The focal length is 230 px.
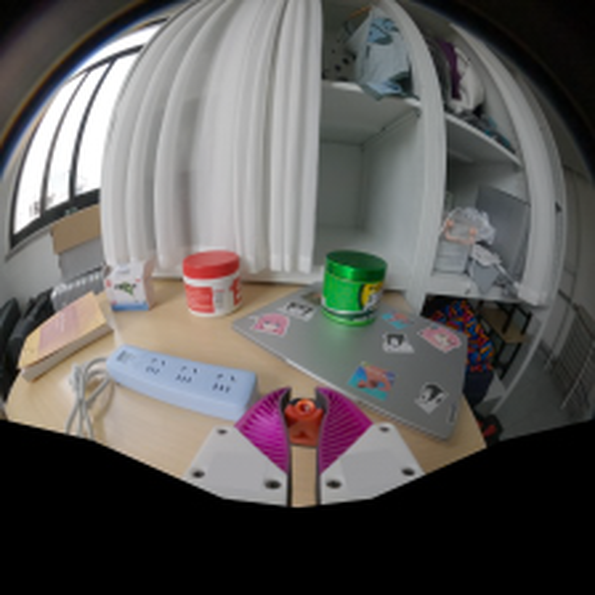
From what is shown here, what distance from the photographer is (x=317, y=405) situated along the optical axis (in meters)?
0.127

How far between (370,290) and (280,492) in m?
0.277

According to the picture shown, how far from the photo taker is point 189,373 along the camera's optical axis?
0.680ft

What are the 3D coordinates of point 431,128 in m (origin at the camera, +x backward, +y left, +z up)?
(-0.319, -0.279, 0.351)

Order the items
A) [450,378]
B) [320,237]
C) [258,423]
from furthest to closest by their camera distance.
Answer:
[320,237]
[450,378]
[258,423]

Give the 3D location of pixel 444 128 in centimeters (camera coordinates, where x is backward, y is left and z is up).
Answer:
(-31.1, -31.4, 36.0)

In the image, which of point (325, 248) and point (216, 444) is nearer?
point (216, 444)

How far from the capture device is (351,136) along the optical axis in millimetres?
732

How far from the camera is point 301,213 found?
37.9 centimetres

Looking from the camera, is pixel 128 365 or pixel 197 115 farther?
pixel 197 115

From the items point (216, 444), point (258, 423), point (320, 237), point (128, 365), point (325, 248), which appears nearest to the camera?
point (216, 444)

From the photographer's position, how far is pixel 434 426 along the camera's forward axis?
16.8 cm

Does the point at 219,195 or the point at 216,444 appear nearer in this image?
the point at 216,444

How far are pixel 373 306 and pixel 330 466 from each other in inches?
10.58

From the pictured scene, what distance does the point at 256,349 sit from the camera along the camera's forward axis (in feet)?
0.978

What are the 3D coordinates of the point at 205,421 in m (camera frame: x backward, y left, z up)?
(-0.190, 0.090, -0.121)

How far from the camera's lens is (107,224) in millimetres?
344

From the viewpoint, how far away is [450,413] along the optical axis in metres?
0.177

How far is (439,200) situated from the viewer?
383mm

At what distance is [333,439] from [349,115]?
0.742 m

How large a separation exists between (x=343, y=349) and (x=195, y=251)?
346mm

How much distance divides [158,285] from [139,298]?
5.00 inches

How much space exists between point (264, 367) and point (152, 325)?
0.696ft
